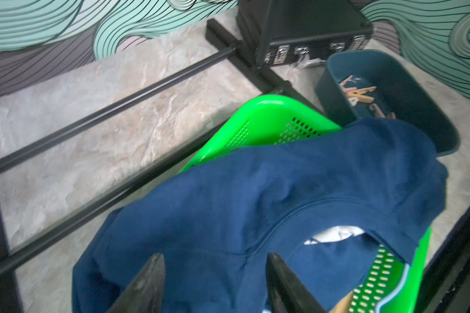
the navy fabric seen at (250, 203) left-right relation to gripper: right
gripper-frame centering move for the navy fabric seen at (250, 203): 1.4 inches to the right / 1.2 inches down
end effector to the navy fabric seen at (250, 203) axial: 3.1 inches
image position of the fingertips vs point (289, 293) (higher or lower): higher
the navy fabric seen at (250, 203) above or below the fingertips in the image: above
